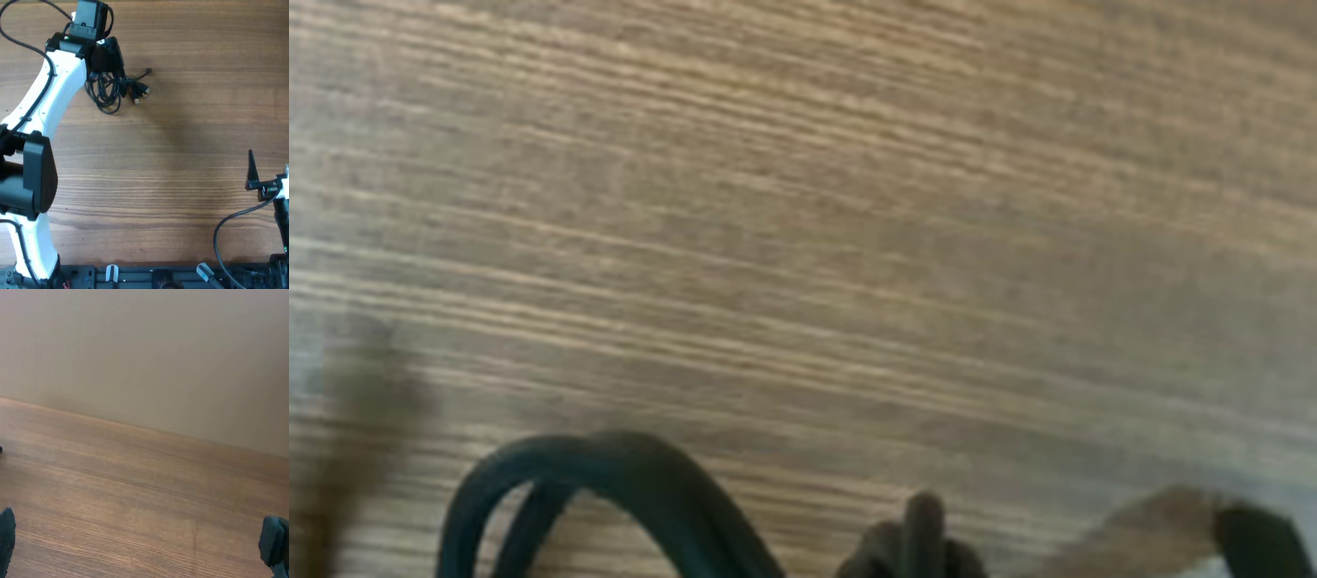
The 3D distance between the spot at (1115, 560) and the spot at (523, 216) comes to 120 mm.
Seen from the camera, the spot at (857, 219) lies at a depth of 214 mm.
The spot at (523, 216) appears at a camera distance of 203 mm.
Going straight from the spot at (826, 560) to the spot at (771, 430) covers 25 mm.
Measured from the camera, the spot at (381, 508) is 193 mm away.
